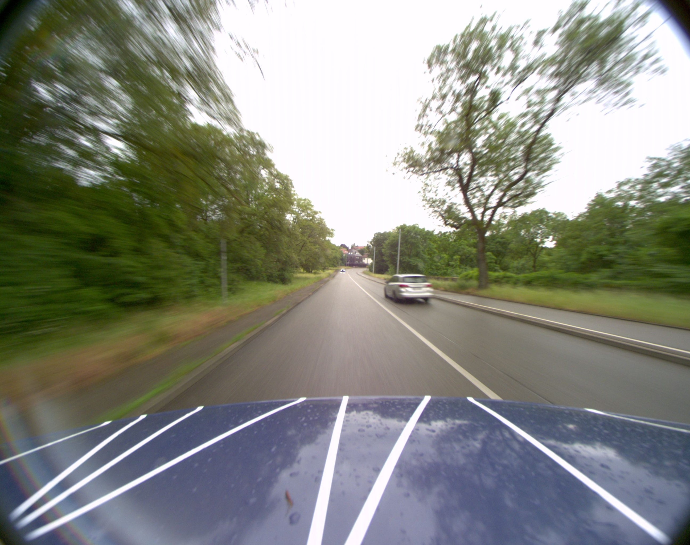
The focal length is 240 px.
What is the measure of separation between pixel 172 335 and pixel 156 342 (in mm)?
501

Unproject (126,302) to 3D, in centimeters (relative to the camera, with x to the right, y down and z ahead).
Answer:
(-591, 74, 652)

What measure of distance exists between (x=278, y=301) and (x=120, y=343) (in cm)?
843

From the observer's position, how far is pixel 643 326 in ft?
21.7

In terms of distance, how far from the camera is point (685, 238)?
41.5 ft

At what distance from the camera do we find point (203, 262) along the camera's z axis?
11382mm

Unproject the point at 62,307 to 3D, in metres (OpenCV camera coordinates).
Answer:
(-6.07, 0.69, 5.18)

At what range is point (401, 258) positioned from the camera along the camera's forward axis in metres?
40.6

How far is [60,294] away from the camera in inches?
179

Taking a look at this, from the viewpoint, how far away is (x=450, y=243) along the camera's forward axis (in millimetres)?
56399

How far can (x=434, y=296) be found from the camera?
1042cm

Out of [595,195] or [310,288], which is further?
[595,195]

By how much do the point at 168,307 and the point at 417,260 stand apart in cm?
3645

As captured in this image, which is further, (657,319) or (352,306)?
(352,306)

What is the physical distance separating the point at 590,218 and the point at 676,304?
94.8 feet

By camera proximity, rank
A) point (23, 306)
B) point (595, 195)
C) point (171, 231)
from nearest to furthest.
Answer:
point (23, 306)
point (171, 231)
point (595, 195)

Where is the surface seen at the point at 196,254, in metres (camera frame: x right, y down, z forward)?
(-7.34, -0.99, 11.84)

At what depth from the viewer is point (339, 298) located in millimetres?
15065

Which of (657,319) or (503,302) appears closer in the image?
(657,319)

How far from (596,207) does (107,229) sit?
137 feet

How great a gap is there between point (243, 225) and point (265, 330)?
26.6 ft

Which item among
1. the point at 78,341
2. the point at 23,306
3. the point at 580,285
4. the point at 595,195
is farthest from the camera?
the point at 595,195

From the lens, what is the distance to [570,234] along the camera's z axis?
88.9 ft
